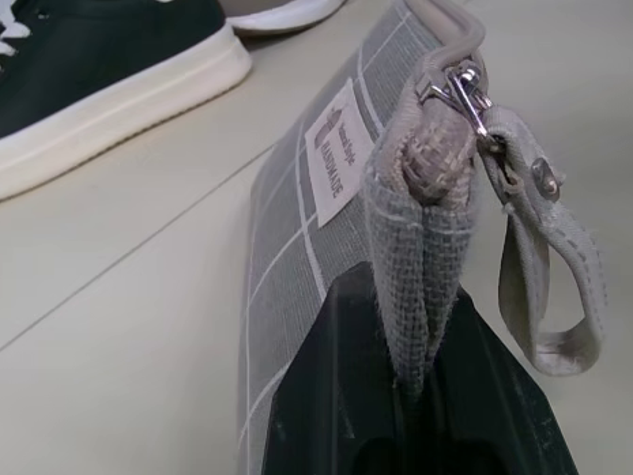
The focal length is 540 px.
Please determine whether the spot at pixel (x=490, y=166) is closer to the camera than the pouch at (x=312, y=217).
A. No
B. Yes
B

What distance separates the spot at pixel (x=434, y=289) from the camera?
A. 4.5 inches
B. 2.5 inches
B

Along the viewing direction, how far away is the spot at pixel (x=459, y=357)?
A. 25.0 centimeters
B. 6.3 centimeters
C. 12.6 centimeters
B

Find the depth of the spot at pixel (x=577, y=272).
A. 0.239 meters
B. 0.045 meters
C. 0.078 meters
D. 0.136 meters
C

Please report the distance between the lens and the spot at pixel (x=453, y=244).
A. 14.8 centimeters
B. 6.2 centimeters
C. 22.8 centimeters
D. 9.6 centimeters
B

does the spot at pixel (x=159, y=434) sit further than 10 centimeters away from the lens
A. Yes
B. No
A

